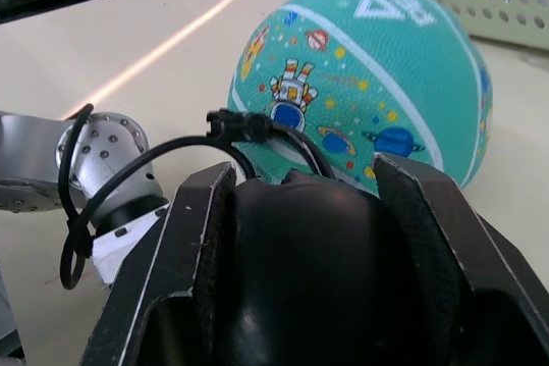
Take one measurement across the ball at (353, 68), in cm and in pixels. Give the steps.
Physical span ≈ 15.5 cm
Edges: (270, 15), (484, 151)
Span in the image = √((484 − 270)² + (151 − 15)²) = 254 px
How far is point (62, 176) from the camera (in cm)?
23.6
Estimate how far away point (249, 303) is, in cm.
6.5
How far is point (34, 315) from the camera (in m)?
0.27
